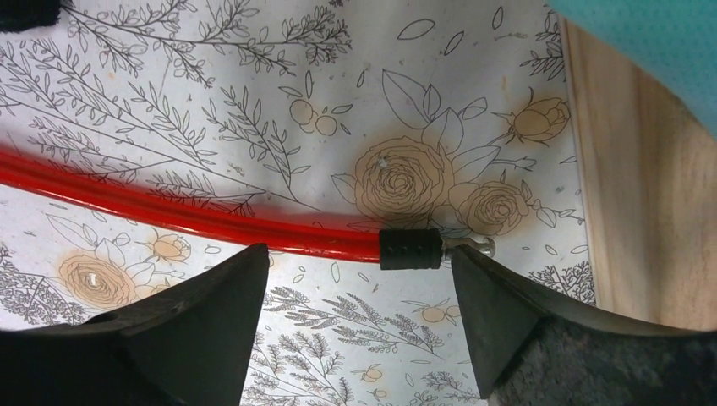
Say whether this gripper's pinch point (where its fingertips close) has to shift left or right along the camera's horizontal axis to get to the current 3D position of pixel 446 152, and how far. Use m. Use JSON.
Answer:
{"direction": "right", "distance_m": 0.033}

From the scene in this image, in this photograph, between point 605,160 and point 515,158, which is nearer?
point 605,160

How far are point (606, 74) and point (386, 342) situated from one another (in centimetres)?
16.1

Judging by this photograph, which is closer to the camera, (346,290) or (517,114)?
(517,114)

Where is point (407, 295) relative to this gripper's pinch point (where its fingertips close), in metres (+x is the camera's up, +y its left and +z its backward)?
(-0.026, -0.024, -0.033)

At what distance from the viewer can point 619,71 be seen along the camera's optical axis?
90mm

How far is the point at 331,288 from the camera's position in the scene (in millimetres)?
184

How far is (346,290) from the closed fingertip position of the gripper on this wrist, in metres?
0.042

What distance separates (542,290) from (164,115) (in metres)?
0.146

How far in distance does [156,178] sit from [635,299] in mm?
192

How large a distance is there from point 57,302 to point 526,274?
253mm

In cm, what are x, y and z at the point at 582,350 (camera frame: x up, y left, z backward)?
(-2.4, -3.7, -6.1)

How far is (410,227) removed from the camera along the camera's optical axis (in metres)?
0.161

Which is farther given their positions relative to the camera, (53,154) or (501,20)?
(53,154)

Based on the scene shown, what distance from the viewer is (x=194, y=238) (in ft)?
0.570

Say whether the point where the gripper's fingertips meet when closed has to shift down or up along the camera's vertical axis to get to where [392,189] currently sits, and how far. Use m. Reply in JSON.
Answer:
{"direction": "up", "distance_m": 0.026}

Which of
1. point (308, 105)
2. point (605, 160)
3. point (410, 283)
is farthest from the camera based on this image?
point (410, 283)

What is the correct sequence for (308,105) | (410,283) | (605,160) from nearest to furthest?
(605,160) → (308,105) → (410,283)

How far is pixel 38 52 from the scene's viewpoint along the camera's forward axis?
0.134 metres

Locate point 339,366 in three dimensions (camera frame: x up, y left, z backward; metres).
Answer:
(-0.094, 0.013, -0.216)

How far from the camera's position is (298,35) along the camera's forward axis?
12.4 centimetres

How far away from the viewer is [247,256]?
12.7 centimetres

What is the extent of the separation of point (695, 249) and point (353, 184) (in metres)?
0.109

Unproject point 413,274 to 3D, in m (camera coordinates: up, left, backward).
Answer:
(-0.032, -0.025, -0.175)

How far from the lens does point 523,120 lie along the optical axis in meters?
0.133

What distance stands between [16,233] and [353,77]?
0.186 meters

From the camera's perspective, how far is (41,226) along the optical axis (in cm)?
17.7
